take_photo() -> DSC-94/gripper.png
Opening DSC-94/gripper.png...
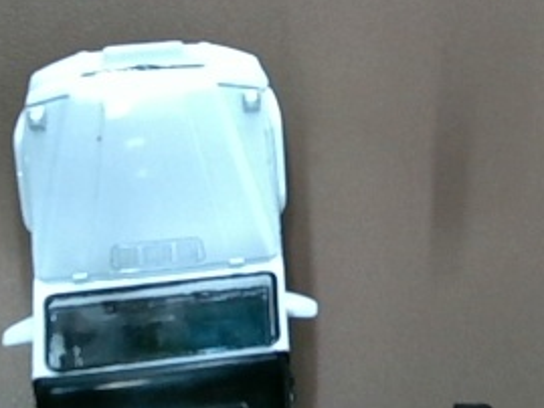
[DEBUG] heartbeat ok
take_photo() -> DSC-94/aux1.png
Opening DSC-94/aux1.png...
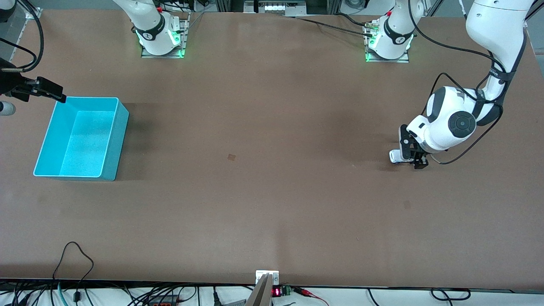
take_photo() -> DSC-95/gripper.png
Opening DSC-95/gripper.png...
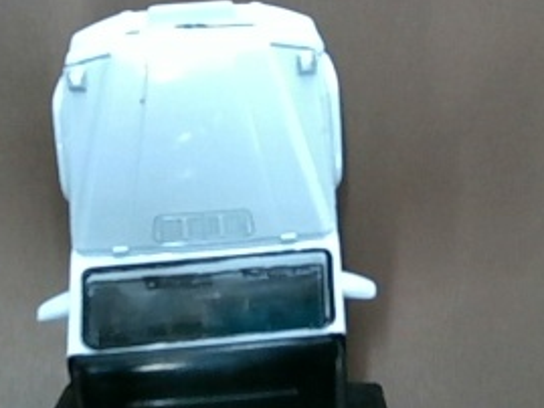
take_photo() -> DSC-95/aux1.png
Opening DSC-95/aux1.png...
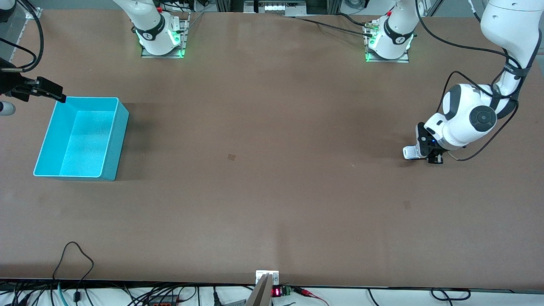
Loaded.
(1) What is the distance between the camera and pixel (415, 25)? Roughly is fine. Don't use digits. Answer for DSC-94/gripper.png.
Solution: one hundred seventy millimetres
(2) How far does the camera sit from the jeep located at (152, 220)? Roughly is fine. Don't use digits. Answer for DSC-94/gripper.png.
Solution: one hundred forty-six millimetres
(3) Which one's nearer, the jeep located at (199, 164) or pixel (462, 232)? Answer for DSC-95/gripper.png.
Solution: the jeep located at (199, 164)
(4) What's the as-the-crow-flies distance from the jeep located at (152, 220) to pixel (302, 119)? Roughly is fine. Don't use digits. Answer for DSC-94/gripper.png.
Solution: forty-six millimetres
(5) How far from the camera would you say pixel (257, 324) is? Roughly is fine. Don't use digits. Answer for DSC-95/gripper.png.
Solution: one hundred thirty-one millimetres
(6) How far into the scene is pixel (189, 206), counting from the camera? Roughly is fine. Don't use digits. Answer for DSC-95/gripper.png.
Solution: one hundred thirty-three millimetres
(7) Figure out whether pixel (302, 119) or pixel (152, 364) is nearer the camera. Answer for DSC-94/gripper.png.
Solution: pixel (152, 364)
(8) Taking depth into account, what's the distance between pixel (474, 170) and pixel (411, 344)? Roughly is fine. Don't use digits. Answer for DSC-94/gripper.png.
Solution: forty-five millimetres
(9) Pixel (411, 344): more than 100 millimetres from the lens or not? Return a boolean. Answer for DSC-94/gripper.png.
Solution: true
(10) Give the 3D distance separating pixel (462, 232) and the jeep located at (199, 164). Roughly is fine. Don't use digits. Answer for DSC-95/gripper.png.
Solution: sixty-seven millimetres
